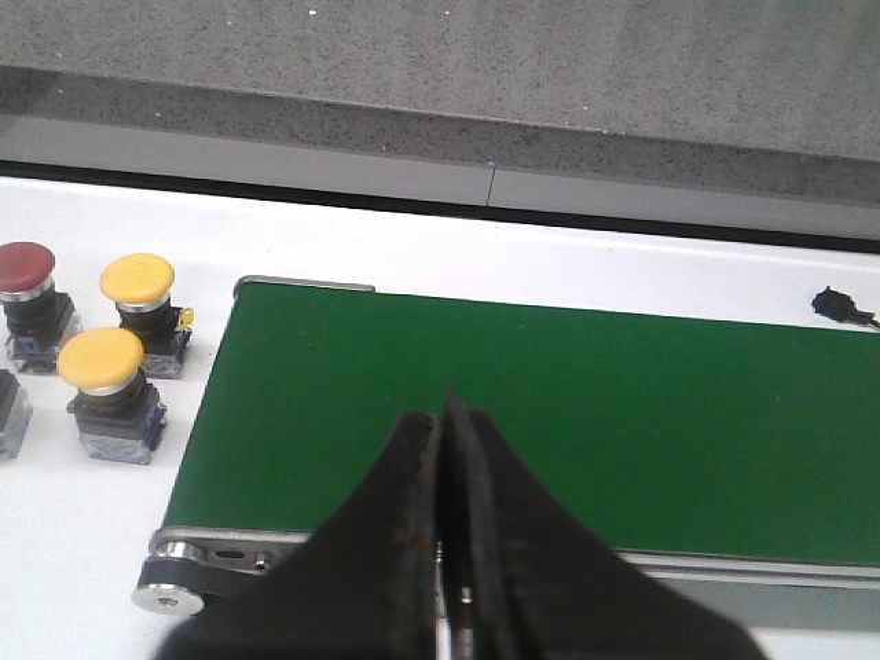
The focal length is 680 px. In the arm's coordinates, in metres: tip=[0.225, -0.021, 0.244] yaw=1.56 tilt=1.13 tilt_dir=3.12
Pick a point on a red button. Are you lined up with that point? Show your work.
Red button: at (25, 268)
Spot straight below the gripper: below the image
Error right in the image ~ -0.211 m
Error up in the image ~ 0.210 m
Image right, in the arm's axes = (cos(yaw), sin(yaw)) = (cos(1.56), sin(1.56)) = (0.011, 1.000)
Image up, in the arm's axes = (-sin(yaw), cos(yaw)) = (-1.000, 0.011)
Move = error right * image right + error up * image up = -0.211 * (0.011, 1.000) + 0.210 * (-1.000, 0.011) = (-0.212, -0.209) m
Target = tip + move = (0.225, -0.021) + (-0.212, -0.209) = (0.013, -0.230) m
Distance to move = sqrt((-0.212)**2 + (-0.209)**2) = 0.298 m
Lined up (within 0.02 m)? 0.298 >= 0.02, so no
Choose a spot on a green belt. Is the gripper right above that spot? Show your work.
Green belt: at (550, 414)
Spot straight below the gripper: below the image
Error right in the image ~ 0.070 m
Error up in the image ~ 0.144 m
Image right, in the arm's axes = (cos(yaw), sin(yaw)) = (cos(1.56), sin(1.56)) = (0.011, 1.000)
Image up, in the arm's axes = (-sin(yaw), cos(yaw)) = (-1.000, 0.011)
Move = error right * image right + error up * image up = 0.070 * (0.011, 1.000) + 0.144 * (-1.000, 0.011) = (-0.143, 0.072) m
Target = tip + move = (0.225, -0.021) + (-0.143, 0.072) = (0.082, 0.051) m
Distance to move = sqrt((-0.143)**2 + 0.072**2) = 0.160 m
Lined up (within 0.02 m)? 0.160 >= 0.02, so no
